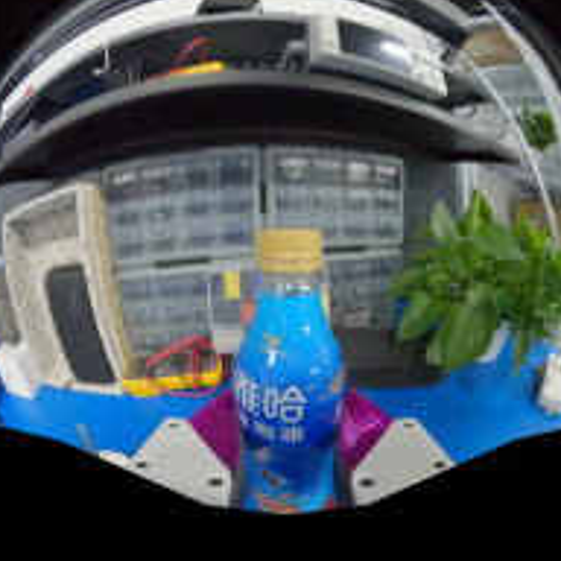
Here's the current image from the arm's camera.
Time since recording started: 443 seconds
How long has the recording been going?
443 seconds
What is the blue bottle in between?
The gripper's jaws
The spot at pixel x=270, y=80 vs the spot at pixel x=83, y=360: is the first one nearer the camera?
yes
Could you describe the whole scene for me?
This is a wide, curved view of a workbench with a blue surface, where a gripper with purple ribbed pads is around a blue bottle. Behind it are clear-fronted drawer organizers, a yellow device with red wires and a pale bin holding a dark object. A green plant sits on the right, and a dark shelf above holds electronic equipment.
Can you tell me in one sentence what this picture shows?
A blue bottle with a gold cap stands between a gripper's jaws at a workbench, with drawer organizers and a leafy plant behind it.
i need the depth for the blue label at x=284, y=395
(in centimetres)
Around 9.0 cm.
